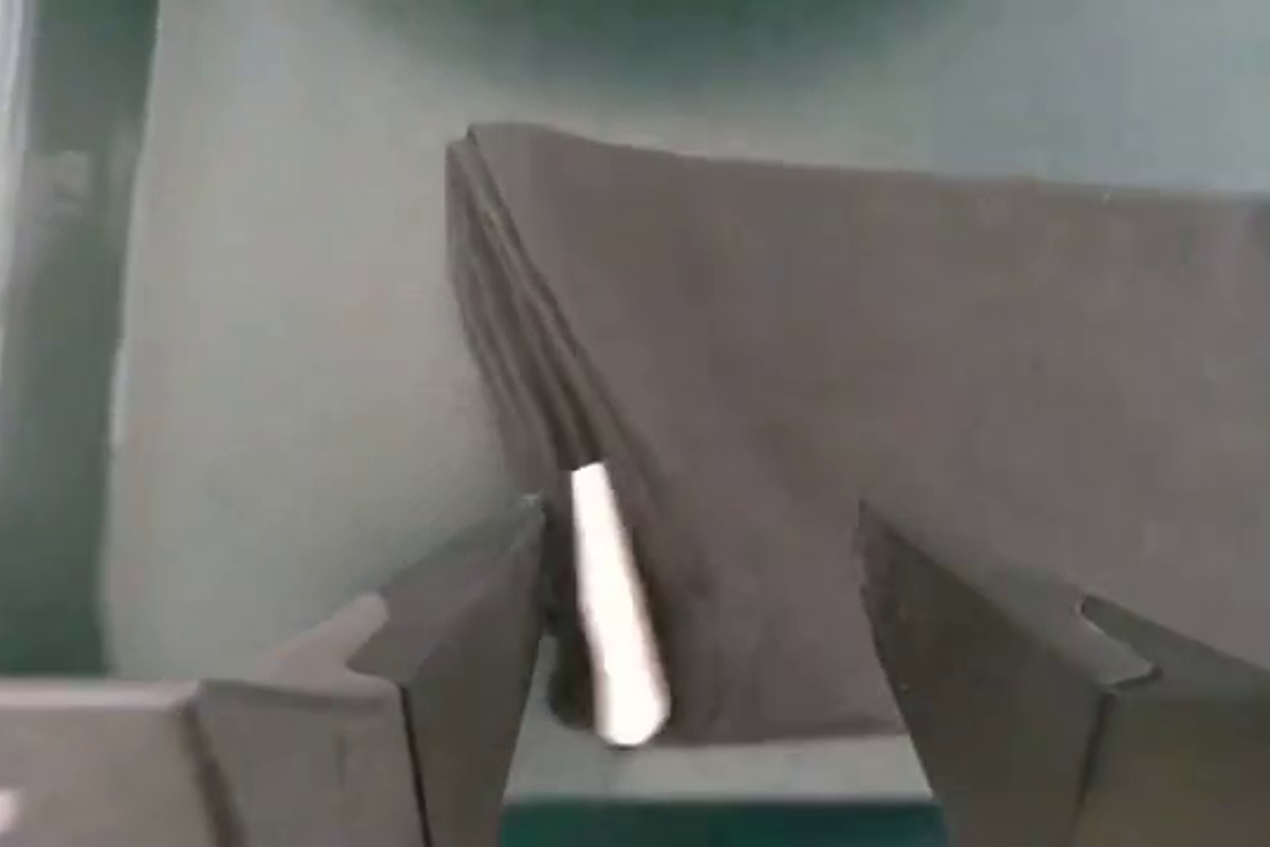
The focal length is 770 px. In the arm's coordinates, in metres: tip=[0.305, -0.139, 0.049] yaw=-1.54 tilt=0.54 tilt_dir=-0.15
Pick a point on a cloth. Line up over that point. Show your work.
Cloth: pixel (1059, 365)
Going straight down, the gripper lands at: (662, 553)
Gap right in the image ≈ 0.090 m
Gap up in the image ≈ 0.041 m
Image right, in the arm's axes = (cos(yaw), sin(yaw)) = (cos(-1.54), sin(-1.54)) = (0.031, -1.000)
Image up, in the arm's axes = (-sin(yaw), cos(yaw)) = (1.000, 0.031)
Move = gap right * image right + gap up * image up = 0.090 * (0.031, -1.000) + 0.041 * (1.000, 0.031) = (0.044, -0.089) m
Goal = tip + move = (0.305, -0.139) + (0.044, -0.089) = (0.349, -0.228) m
Length of the move = sqrt(0.044^2 + (-0.089)^2) = 0.099 m
Already lined up (within 0.02 m)? 0.099 >= 0.02, so no
